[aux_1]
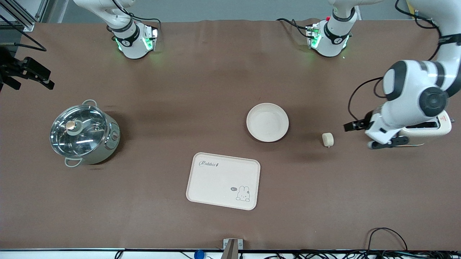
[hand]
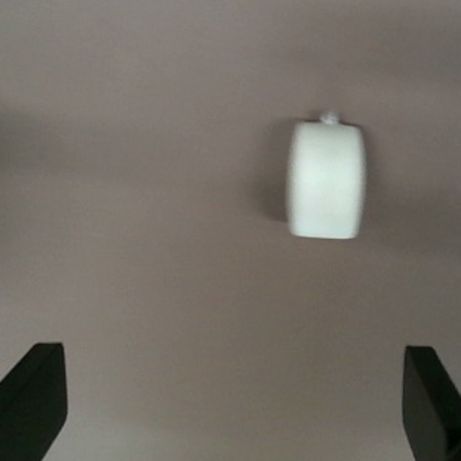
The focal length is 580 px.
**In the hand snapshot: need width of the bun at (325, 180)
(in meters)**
0.039 meters

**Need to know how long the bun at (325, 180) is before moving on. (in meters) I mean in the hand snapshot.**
0.068 meters

